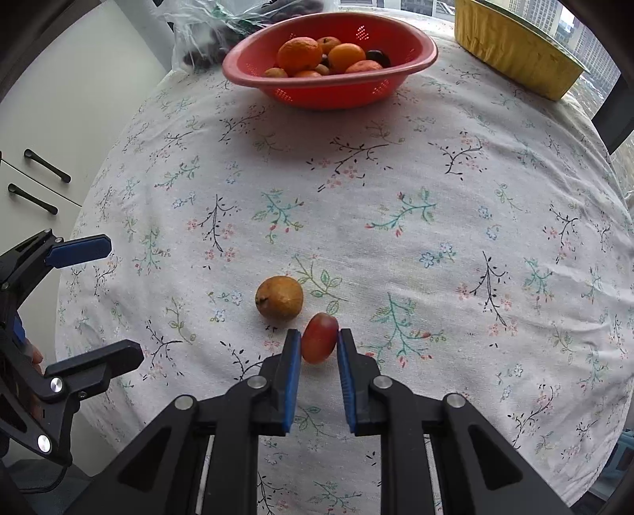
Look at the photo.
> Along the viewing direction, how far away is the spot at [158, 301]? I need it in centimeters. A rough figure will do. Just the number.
16
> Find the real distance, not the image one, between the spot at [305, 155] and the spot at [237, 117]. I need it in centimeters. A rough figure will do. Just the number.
10
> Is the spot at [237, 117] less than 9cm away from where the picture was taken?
no
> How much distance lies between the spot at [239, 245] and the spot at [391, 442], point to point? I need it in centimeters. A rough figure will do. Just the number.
15
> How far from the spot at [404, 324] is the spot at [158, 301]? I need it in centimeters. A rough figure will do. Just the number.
18
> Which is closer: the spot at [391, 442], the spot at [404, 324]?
spot at [391, 442]
